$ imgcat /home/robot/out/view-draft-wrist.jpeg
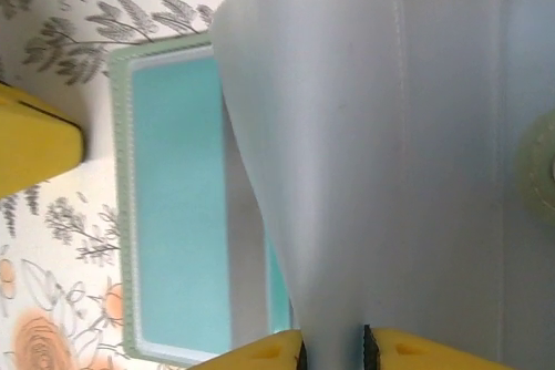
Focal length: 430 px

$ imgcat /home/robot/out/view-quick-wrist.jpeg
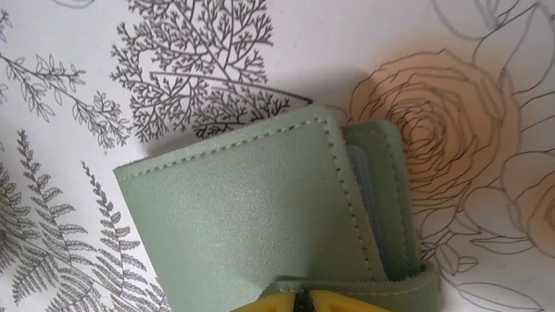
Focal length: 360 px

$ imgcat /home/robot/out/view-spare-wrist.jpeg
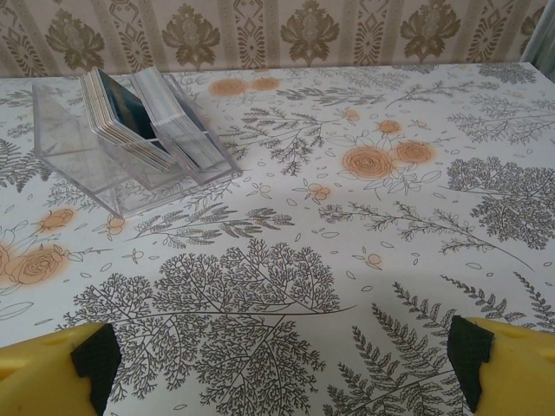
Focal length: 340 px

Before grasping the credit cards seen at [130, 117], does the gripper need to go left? Yep
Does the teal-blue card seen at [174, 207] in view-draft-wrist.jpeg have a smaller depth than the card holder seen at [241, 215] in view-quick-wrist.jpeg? Nope
